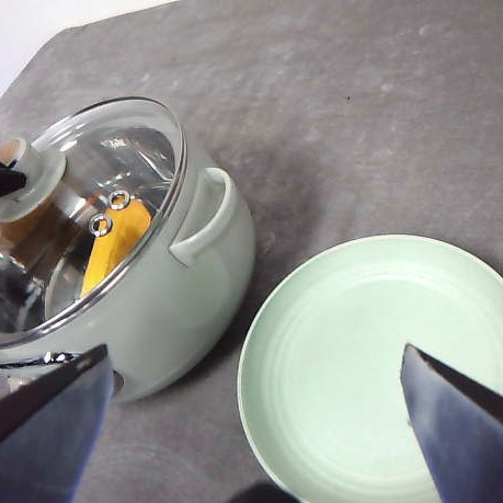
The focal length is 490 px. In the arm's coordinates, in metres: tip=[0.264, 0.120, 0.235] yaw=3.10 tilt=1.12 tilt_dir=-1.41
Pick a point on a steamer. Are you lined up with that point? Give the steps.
Steamer: pixel (195, 285)
Spot straight below the gripper: below the picture
Offset right in the picture ≈ -0.106 m
Offset up in the picture ≈ 0.154 m
Picture right, in the arm's axes = (cos(yaw), sin(yaw)) = (cos(3.10), sin(3.10)) = (-0.999, 0.042)
Picture up, in the arm's axes = (-sin(yaw), cos(yaw)) = (-0.042, -0.999)
Move = offset right * picture right + offset up * picture up = -0.106 * (-0.999, 0.042) + 0.154 * (-0.042, -0.999) = (0.099, -0.158) m
New position = tip + move = (0.264, 0.120) + (0.099, -0.158) = (0.363, -0.038) m
Distance to move = sqrt(0.099^2 + (-0.158)^2) = 0.186 m
Lined up (within 0.02 m)? 0.186 >= 0.02, so no
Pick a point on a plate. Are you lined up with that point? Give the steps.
Plate: pixel (391, 374)
Spot straight below the gripper: below the picture
Offset right in the picture ≈ 0.012 m
Offset up in the picture ≈ 0.096 m
Picture right, in the arm's axes = (cos(yaw), sin(yaw)) = (cos(3.10), sin(3.10)) = (-0.999, 0.042)
Picture up, in the arm's axes = (-sin(yaw), cos(yaw)) = (-0.042, -0.999)
Move = offset right * picture right + offset up * picture up = 0.012 * (-0.999, 0.042) + 0.096 * (-0.042, -0.999) = (-0.016, -0.095) m
New position = tip + move = (0.264, 0.120) + (-0.016, -0.095) = (0.248, 0.025) m
Distance to move = sqrt((-0.016)^2 + (-0.095)^2) = 0.096 m
Lined up (within 0.02 m)? 0.096 >= 0.02, so no
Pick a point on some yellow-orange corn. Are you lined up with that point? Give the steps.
Yellow-orange corn: pixel (115, 247)
Spot straight below the gripper: below the picture
Offset right in the picture ≈ -0.186 m
Offset up in the picture ≈ 0.215 m
Picture right, in the arm's axes = (cos(yaw), sin(yaw)) = (cos(3.10), sin(3.10)) = (-0.999, 0.042)
Picture up, in the arm's axes = (-sin(yaw), cos(yaw)) = (-0.042, -0.999)
Move = offset right * picture right + offset up * picture up = -0.186 * (-0.999, 0.042) + 0.215 * (-0.042, -0.999) = (0.177, -0.223) m
New position = tip + move = (0.264, 0.120) + (0.177, -0.223) = (0.441, -0.103) m
Distance to move = sqrt(0.177^2 + (-0.223)^2) = 0.285 m
Lined up (within 0.02 m)? 0.285 >= 0.02, so no
